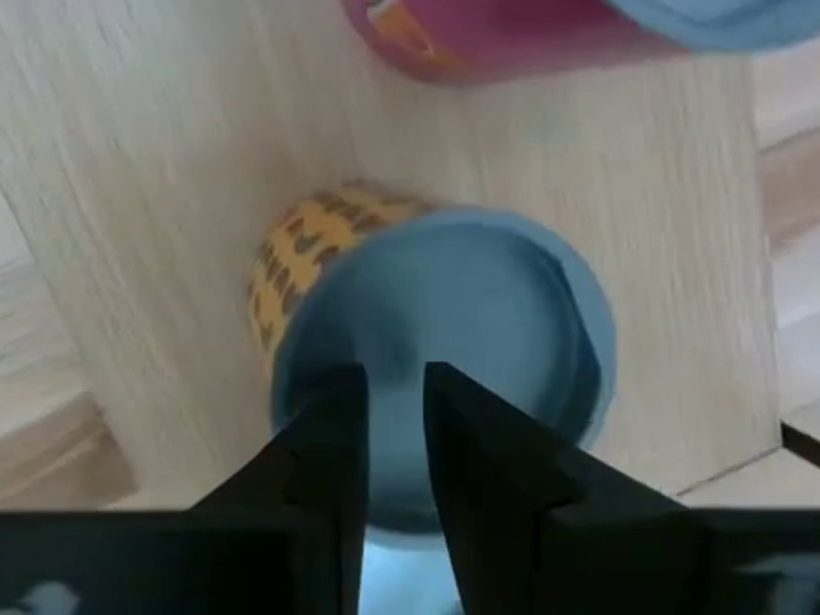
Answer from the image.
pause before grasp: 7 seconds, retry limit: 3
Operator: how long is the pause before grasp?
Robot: 7 seconds
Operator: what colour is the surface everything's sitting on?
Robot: light beige
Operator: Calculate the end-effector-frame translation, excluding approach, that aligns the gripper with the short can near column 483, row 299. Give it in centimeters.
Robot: right 1.8, then up 1.3
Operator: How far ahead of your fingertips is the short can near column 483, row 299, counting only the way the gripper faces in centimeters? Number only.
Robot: 1.2
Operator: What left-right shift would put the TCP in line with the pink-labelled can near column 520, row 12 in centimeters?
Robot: right 1.6
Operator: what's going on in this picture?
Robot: a dark two-fingered gripper is over a couple of round containers sitting on a pale wooden surface.
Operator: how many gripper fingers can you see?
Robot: two
